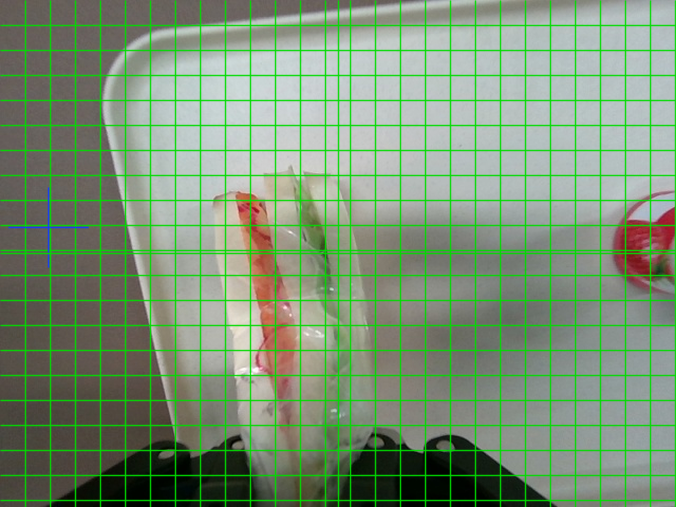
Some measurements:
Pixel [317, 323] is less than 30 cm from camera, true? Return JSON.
{"estimate": true}
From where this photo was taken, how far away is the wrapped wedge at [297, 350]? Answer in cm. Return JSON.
{"estimate_cm": 12}
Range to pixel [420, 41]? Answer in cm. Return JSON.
{"estimate_cm": 18}
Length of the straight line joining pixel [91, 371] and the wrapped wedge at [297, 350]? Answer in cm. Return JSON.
{"estimate_cm": 15}
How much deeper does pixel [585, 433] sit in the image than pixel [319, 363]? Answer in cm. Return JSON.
{"estimate_cm": 11}
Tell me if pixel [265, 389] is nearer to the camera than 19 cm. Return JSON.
{"estimate": true}
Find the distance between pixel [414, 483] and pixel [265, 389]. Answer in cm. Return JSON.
{"estimate_cm": 5}
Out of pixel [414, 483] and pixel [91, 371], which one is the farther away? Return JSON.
{"estimate": "pixel [91, 371]"}
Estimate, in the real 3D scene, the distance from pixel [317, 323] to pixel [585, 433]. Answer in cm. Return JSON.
{"estimate_cm": 19}
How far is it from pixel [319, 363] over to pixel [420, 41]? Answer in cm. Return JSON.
{"estimate_cm": 15}
